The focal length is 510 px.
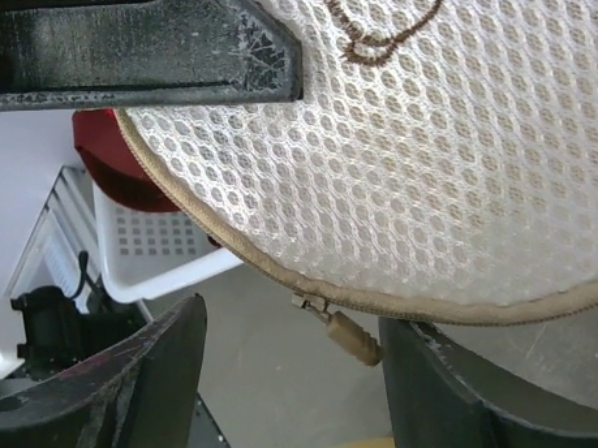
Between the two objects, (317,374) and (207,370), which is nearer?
(317,374)

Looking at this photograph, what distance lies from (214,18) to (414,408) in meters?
0.092

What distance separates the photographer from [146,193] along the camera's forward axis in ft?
1.538

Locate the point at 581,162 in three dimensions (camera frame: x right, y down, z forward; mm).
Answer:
(56, -12, 100)

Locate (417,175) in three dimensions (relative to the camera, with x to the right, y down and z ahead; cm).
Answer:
(2.5, -1.0, 10.8)

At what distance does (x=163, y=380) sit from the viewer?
101mm

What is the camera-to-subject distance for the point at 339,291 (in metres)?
0.119

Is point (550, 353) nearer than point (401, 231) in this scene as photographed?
No

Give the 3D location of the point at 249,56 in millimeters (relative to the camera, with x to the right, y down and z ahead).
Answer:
(-10, -35, 109)

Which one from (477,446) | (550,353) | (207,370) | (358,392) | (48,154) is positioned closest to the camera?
(477,446)

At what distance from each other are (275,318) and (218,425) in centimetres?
13.3

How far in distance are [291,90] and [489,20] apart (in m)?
0.041

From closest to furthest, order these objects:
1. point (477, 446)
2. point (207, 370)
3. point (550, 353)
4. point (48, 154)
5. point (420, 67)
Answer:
1. point (477, 446)
2. point (420, 67)
3. point (550, 353)
4. point (207, 370)
5. point (48, 154)

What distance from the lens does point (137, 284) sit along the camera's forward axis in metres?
0.438

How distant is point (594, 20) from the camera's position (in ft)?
0.311

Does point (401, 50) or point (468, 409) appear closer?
point (468, 409)

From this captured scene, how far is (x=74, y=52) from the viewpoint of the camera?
11.5 cm

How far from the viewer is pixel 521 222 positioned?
10.5cm

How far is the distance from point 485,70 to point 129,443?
0.306 feet

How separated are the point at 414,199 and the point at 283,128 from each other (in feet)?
0.108

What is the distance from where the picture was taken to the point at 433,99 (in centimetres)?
10.4

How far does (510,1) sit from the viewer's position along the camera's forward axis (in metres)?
0.097

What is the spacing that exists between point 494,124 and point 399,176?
0.070 feet
